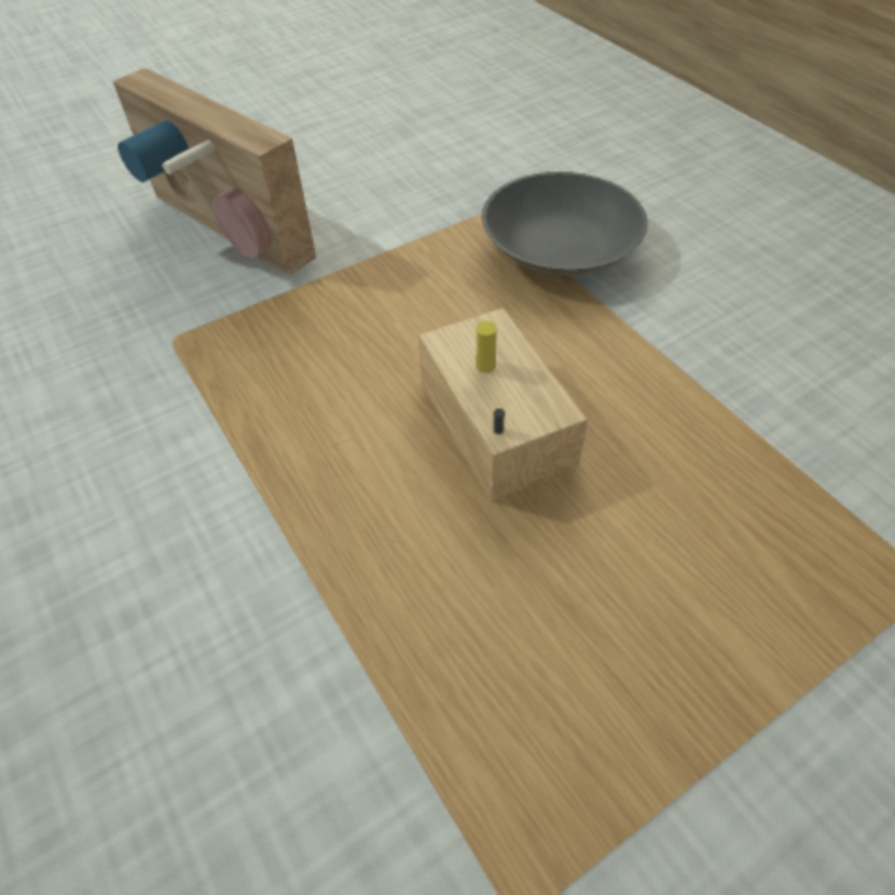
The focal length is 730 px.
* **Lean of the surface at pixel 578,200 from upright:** 49°
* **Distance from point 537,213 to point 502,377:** 19.3 centimeters
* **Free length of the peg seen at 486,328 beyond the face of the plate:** 2.6 centimeters
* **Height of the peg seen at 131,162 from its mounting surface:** 3.3 centimeters
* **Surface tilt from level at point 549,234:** 0°
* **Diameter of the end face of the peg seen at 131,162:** 2.6 centimeters
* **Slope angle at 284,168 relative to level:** 90°
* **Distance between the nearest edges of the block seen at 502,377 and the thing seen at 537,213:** 5.9 centimeters
